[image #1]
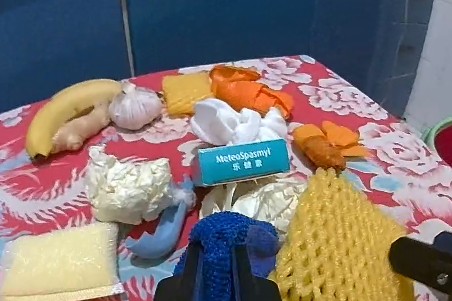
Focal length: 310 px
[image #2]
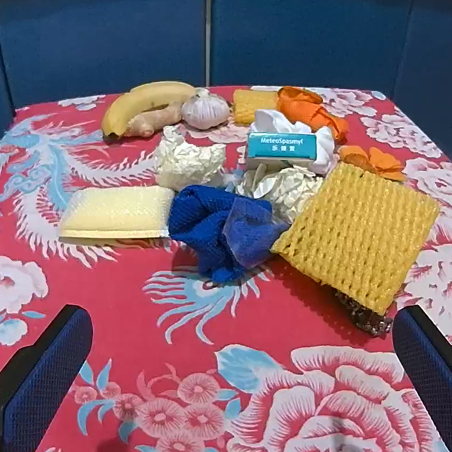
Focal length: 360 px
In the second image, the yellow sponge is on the right.
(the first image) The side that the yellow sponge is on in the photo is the right.
